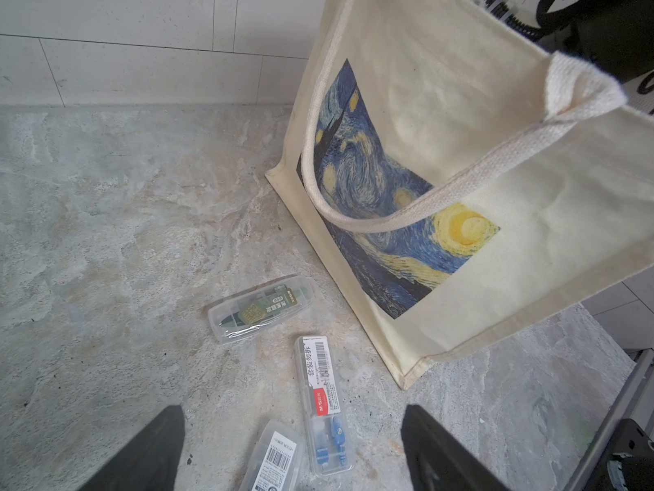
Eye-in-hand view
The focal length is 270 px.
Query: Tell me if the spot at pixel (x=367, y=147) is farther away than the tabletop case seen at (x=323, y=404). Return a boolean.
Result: false
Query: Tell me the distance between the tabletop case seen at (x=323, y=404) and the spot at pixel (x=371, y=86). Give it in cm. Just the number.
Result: 27.7
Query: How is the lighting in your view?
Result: The lighting is soft and fairly even, with no harsh shadows across the scene.
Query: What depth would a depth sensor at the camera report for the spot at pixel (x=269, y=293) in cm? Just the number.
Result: 31.8
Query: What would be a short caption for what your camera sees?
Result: Printed tote bag beside small plastic cases
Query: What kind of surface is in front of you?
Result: A mottled grey, stone-look surface
